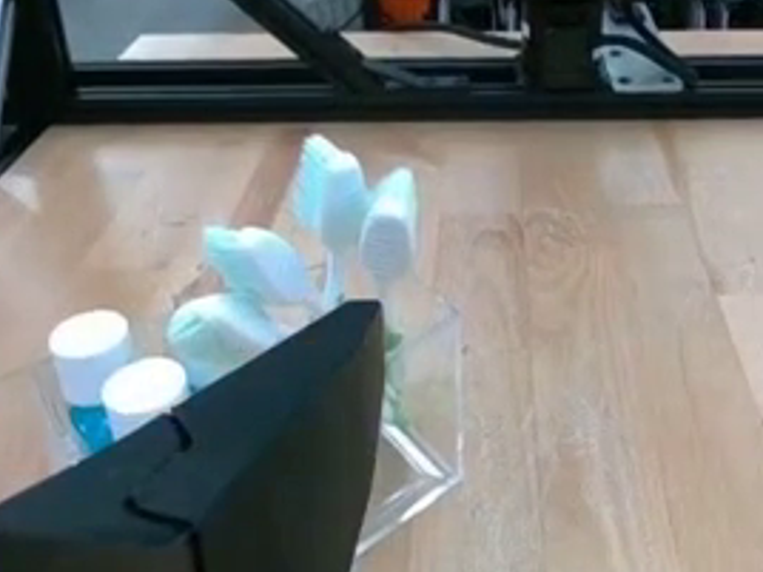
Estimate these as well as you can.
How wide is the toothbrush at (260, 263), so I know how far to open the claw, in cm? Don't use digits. two centimetres
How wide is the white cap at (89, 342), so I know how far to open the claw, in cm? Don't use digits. two centimetres
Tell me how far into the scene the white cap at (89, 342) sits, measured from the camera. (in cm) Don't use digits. twenty-six centimetres
